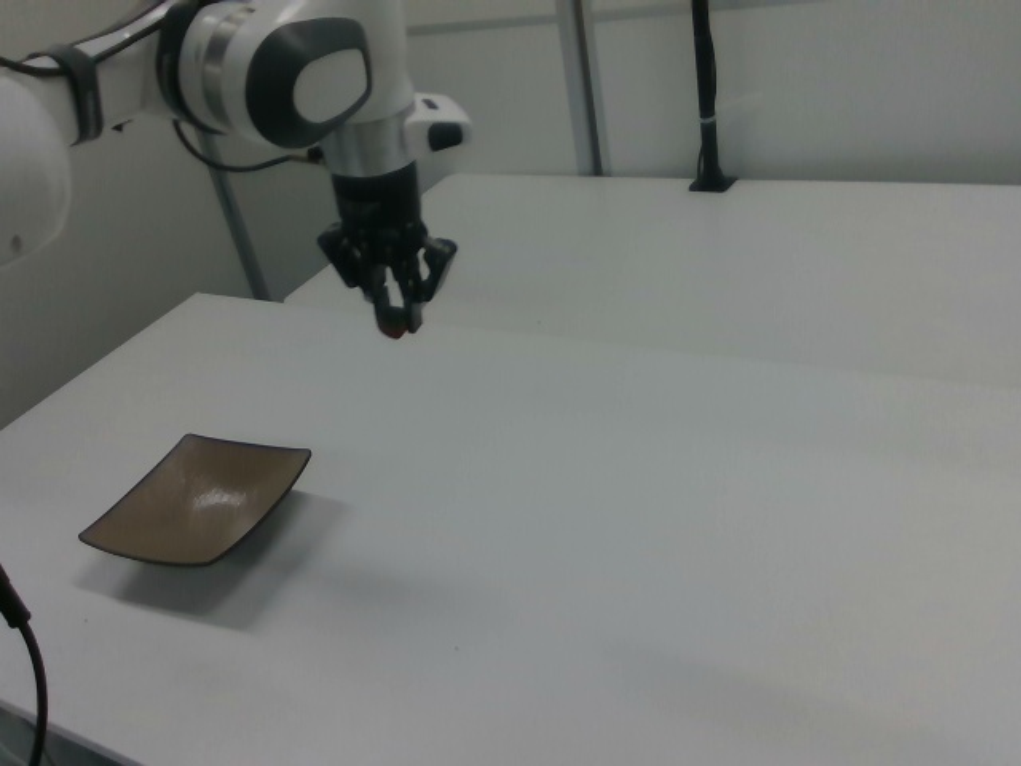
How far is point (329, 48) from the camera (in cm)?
69.0
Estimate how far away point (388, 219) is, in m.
0.840
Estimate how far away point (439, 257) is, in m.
0.866
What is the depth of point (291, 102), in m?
0.684
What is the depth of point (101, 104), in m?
0.693
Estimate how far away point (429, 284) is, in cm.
89.1
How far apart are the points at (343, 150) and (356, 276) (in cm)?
16.0
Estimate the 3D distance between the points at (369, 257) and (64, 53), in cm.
30.6
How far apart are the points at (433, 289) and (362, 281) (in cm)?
7.9
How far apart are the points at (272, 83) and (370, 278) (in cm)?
26.2
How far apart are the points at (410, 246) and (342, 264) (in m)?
0.083
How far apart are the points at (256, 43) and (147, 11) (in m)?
0.121
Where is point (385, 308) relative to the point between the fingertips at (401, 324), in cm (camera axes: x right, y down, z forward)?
-1.5, -1.5, -0.8
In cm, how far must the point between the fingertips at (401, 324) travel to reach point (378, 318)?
2.4
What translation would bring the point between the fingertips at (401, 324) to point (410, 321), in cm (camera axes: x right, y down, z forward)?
1.2, -0.2, -2.3
